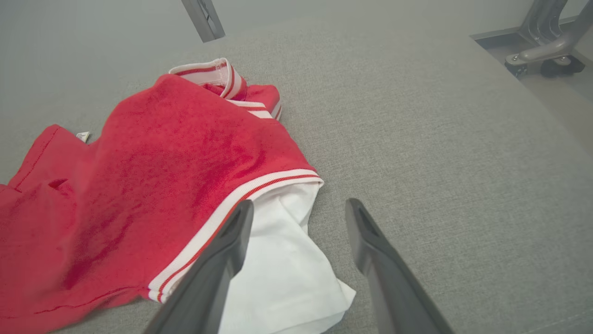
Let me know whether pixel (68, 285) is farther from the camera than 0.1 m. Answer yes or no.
Yes
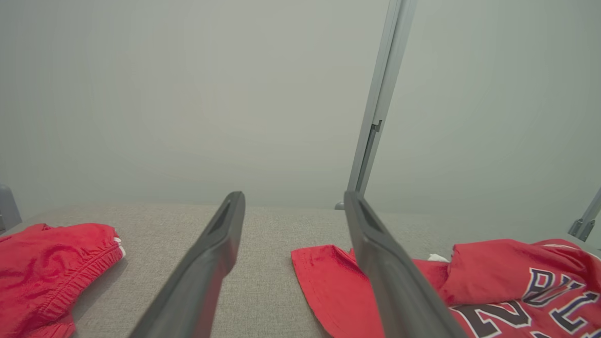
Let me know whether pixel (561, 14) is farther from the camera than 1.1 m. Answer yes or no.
No
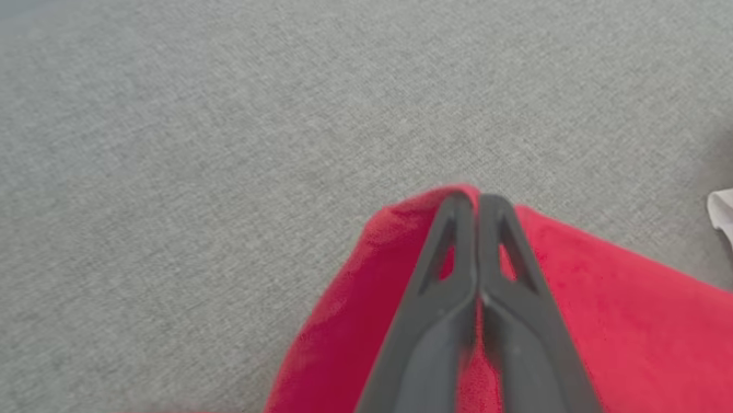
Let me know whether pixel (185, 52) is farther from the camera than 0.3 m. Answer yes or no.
No
